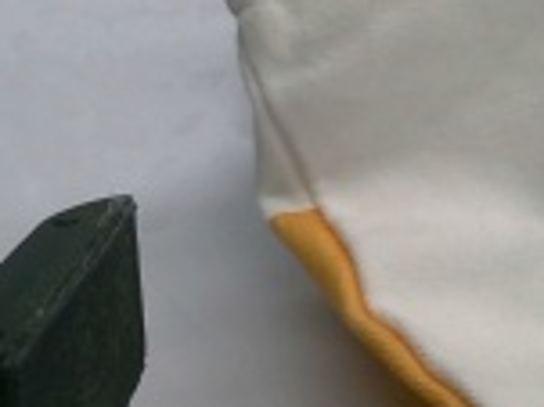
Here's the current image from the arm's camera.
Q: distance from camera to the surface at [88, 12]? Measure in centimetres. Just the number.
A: 31.4
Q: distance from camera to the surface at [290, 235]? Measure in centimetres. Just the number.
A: 18.9
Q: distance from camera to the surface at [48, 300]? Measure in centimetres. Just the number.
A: 7.6
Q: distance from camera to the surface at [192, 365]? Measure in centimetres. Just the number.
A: 21.1
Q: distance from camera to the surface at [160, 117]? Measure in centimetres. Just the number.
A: 27.7
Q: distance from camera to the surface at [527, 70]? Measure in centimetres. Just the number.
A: 18.4
